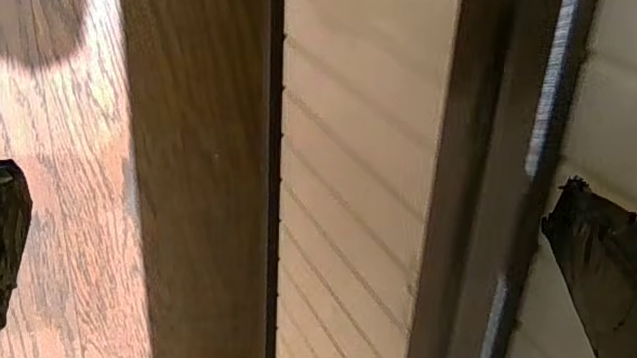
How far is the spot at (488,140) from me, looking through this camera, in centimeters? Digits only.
15.1

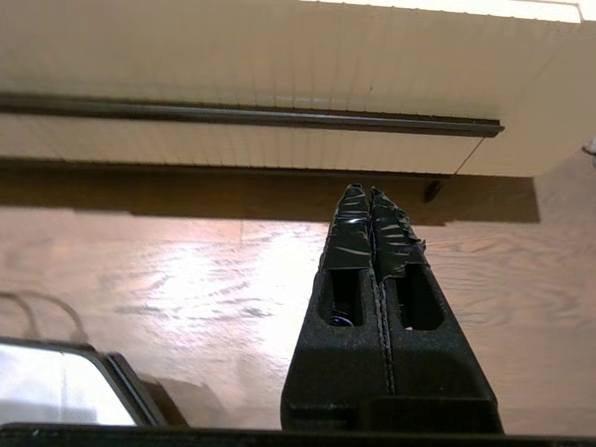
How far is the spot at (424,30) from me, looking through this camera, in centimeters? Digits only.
34.9

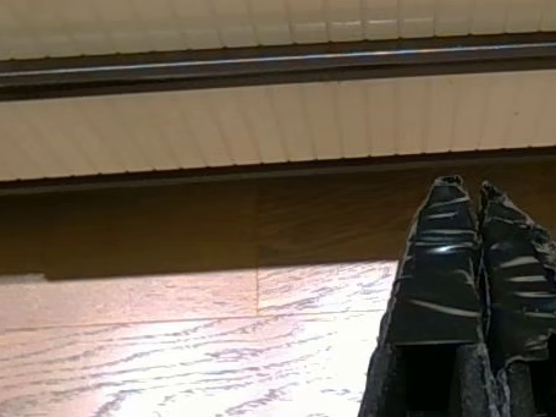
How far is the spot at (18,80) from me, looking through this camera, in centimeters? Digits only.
49.9

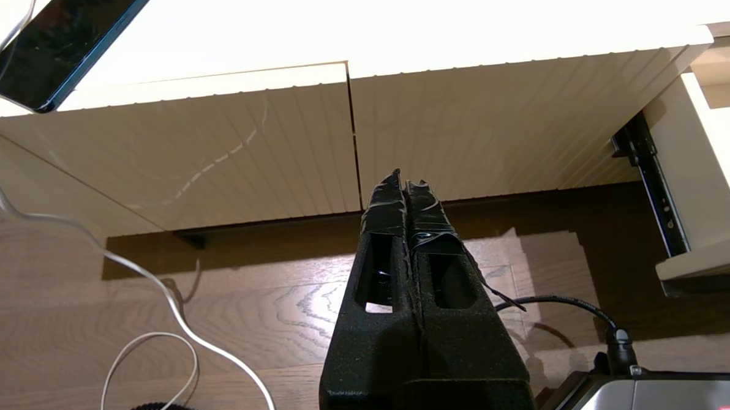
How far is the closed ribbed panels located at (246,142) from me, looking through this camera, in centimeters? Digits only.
43.6

